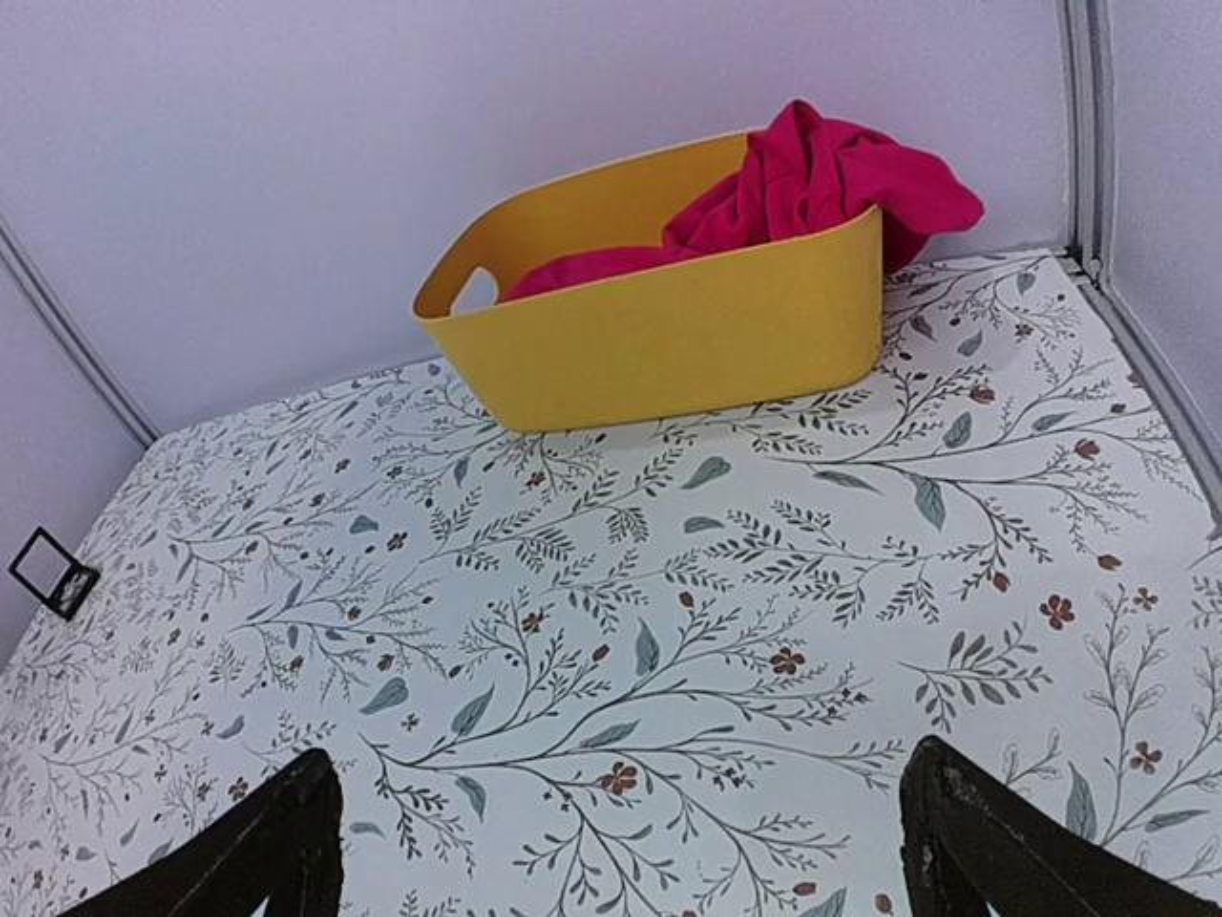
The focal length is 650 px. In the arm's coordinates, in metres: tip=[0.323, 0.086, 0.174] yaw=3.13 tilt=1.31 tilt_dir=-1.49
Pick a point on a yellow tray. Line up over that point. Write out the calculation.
Yellow tray: at (778, 319)
Where the gripper would land: (769, 913)
Error right in the image ≈ 0.062 m
Error up in the image ≈ 0.266 m
Image right, in the arm's axes = (cos(yaw), sin(yaw)) = (cos(3.13), sin(3.13)) = (-1.000, 0.012)
Image up, in the arm's axes = (-sin(yaw), cos(yaw)) = (-0.012, -1.000)
Move = error right · image right + error up · image up = 0.062 · (-1.000, 0.012) + 0.266 · (-0.012, -1.000) = (-0.065, -0.265) m
New position = tip + move = (0.323, 0.086) + (-0.065, -0.265) = (0.258, -0.179) m
Distance to move = √((-0.065)² + (-0.265)²) = 0.273 m
Already lined up (within 0.02 m)? 0.273 ≥ 0.02, so no
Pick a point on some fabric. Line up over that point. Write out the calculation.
Fabric: at (812, 172)
Where the gripper would land: (769, 913)
Error right in the image ≈ 0.106 m
Error up in the image ≈ 0.309 m
Image right, in the arm's axes = (cos(yaw), sin(yaw)) = (cos(3.13), sin(3.13)) = (-1.000, 0.012)
Image up, in the arm's axes = (-sin(yaw), cos(yaw)) = (-0.012, -1.000)
Move = error right · image right + error up · image up = 0.106 · (-1.000, 0.012) + 0.309 · (-0.012, -1.000) = (-0.110, -0.308) m
New position = tip + move = (0.323, 0.086) + (-0.110, -0.308) = (0.213, -0.222) m
Distance to move = √((-0.110)² + (-0.308)²) = 0.327 m
Already lined up (within 0.02 m)? 0.327 ≥ 0.02, so no
